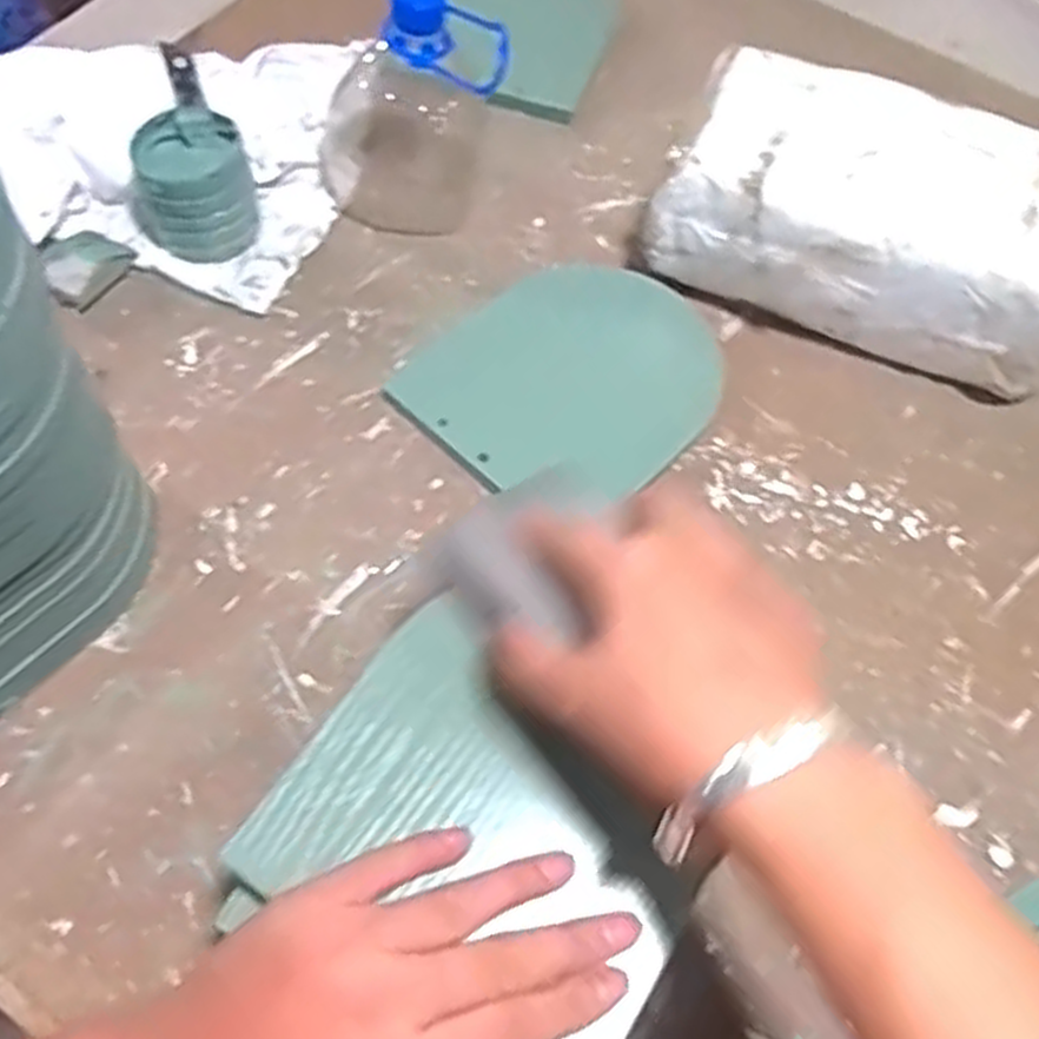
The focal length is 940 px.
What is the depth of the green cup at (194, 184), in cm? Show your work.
Edge pixels: (196, 107), (197, 263)
Physical size ≈ 9.4 cm
Apparent size = sqrt((197 - 196)^2 + (263 - 107)^2) = 156 px
Depth = focal length * physical size / apparent size = 940 * 9.4 / 156 = 56.6 cm
